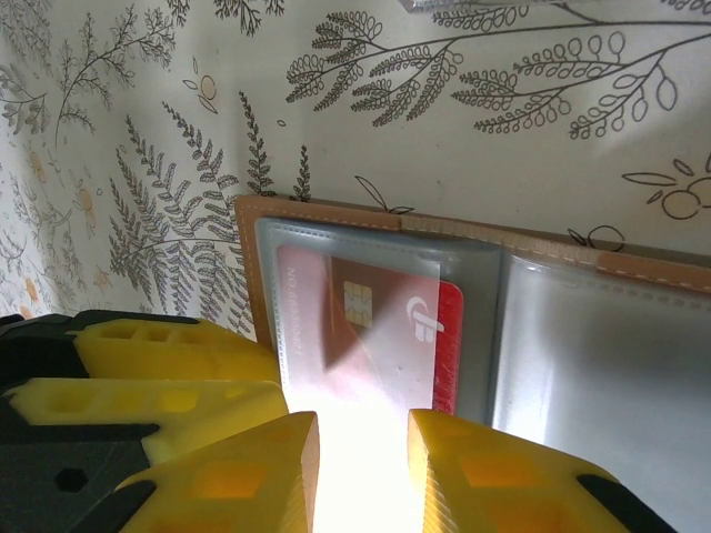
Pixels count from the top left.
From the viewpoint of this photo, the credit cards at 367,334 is 10.7 centimetres away.
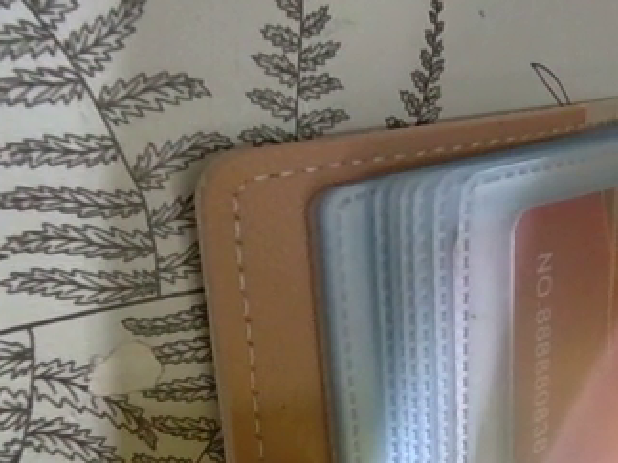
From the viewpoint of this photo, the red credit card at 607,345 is 9.8 centimetres away.
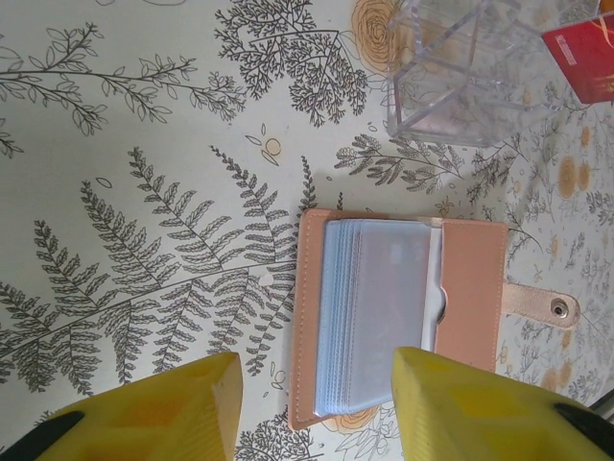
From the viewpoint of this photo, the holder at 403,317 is 20.0 centimetres away.
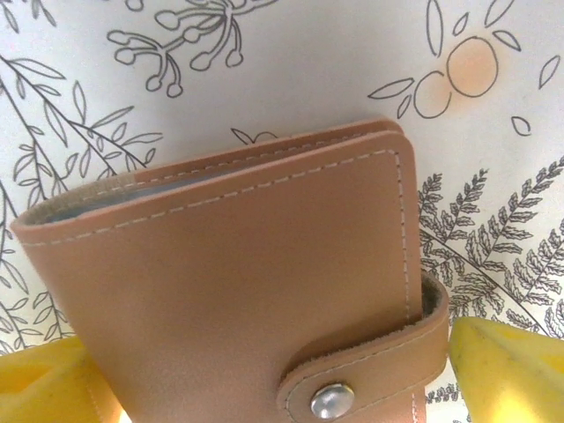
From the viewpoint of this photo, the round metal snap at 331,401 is 7.2 centimetres away.
